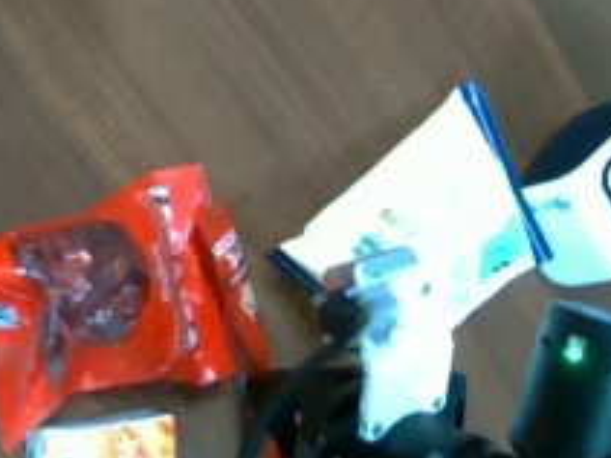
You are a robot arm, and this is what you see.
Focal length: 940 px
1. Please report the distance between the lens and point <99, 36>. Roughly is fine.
Approximately 49 cm.
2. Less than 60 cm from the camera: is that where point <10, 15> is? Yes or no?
Yes
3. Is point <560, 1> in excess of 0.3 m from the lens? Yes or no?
Yes
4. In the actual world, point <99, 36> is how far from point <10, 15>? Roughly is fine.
They're about 5 cm apart.
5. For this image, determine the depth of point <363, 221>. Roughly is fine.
I'd say 57 cm.
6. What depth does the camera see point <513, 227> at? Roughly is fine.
I'd say 65 cm.
